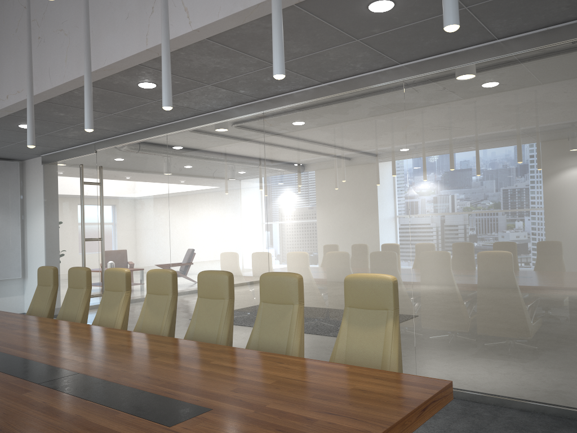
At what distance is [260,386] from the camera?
9.07ft

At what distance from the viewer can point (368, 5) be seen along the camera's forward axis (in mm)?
3935

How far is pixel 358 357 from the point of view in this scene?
3.68m

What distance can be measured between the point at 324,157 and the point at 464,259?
203 cm

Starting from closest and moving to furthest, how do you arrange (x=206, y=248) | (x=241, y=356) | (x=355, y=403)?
(x=355, y=403)
(x=241, y=356)
(x=206, y=248)

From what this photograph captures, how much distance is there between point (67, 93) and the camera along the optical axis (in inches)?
237

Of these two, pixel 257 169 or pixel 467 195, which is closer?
pixel 467 195

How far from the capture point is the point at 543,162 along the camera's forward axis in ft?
15.0

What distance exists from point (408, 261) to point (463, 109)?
1.66m

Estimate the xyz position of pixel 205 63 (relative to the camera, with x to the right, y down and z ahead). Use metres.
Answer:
(-0.85, -1.57, 5.14)

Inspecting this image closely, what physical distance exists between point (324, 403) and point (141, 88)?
4654 mm

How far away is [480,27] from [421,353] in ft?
10.7

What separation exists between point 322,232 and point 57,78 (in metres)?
3.53

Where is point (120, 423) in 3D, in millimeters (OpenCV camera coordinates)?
(-772, 948, 2293)

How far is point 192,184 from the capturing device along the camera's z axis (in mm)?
7483

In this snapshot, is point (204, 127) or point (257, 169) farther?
point (204, 127)

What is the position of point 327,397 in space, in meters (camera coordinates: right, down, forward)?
(0.20, 0.92, 2.55)

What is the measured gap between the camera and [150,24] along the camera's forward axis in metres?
4.62

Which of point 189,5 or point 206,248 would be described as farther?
point 206,248

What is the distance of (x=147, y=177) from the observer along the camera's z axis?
8152mm

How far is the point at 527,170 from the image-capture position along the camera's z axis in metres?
4.65

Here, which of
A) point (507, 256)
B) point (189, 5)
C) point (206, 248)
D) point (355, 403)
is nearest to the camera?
point (355, 403)

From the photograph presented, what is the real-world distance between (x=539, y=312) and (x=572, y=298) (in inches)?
12.2
